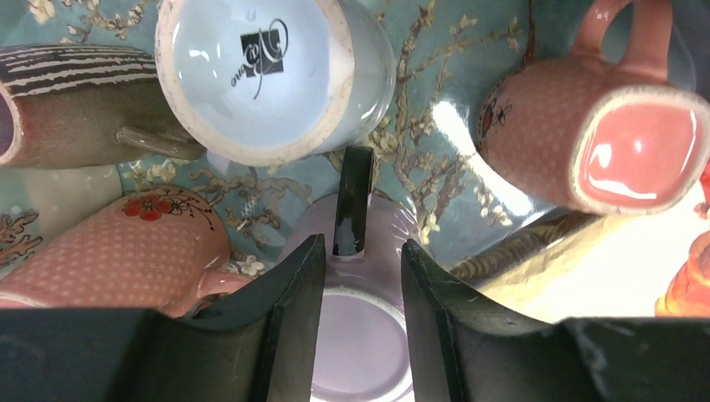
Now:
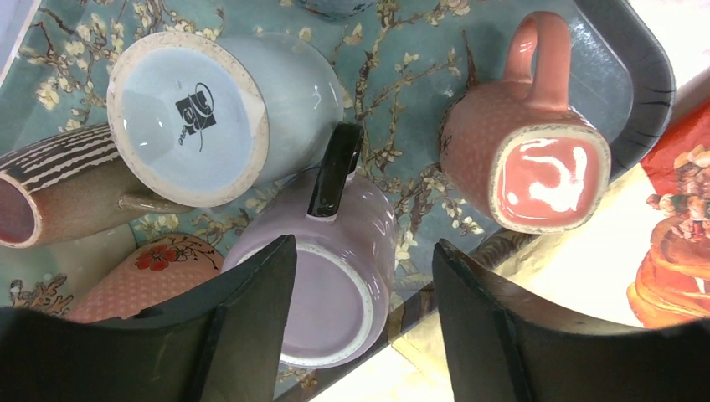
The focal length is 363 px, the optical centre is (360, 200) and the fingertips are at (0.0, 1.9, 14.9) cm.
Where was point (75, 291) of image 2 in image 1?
[46, 233]
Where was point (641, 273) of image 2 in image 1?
[674, 285]
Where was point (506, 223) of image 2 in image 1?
[584, 199]
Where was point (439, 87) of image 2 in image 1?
[493, 59]
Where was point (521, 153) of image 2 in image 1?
[616, 118]
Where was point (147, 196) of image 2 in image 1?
[151, 133]
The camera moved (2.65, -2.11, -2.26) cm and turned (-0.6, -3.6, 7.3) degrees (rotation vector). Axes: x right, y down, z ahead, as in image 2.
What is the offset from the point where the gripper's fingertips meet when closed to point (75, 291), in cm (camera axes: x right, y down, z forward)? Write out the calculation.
Same point in image 1: (46, 233)
Lens distortion: small
With the camera's turn undone = (46, 233) rotated by (0.6, 3.6, -7.3) degrees = (90, 264)
Disparity in y = 264 - 291 = -27 px
Pixels from centre = 264 - 200 = 64 px
Depth = (focal length * move down - pixels from centre * move ahead) / disparity = (363 * (-2.11) - 64 * (-2.26)) / (-27) = (-765.93 - (-144.64)) / (-27) = -621.29 / (-27) = 23.0 cm
Right of the camera ≈ -18.3 cm
Down from the camera ≈ 5.8 cm
From the fingertips = (right, down, depth) - fingertips = (-18.3, 5.8, 23.0) - (0.0, 1.9, 14.9) = (-18.3, 3.9, 8.1) cm
Would the fingertips close on that exact spot? no
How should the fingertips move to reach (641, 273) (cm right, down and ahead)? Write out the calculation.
Same point in image 1: (674, 285)
Lens distortion: small
With the camera's turn undone = (674, 285) rotated by (0.6, 3.6, -7.3) degrees = (724, 242)
Disparity in x = 724 - 641 = 83 px
Pixels from centre = 724 - 360 = 364 px
Depth = (focal length * move right - pixels from centre * move ahead) / disparity = (363 * 2.65 - 364 * (-2.26)) / 83 = (961.95 - (-822.64)) / 83 = 1784.59 / 83 = 21.5 cm
Right of the camera ≈ 16.9 cm
Down from the camera ≈ 4.3 cm
From the fingertips = (right, down, depth) - fingertips = (16.9, 4.3, 21.5) - (0.0, 1.9, 14.9) = (16.9, 2.4, 6.6) cm
Would the fingertips close on that exact spot? no
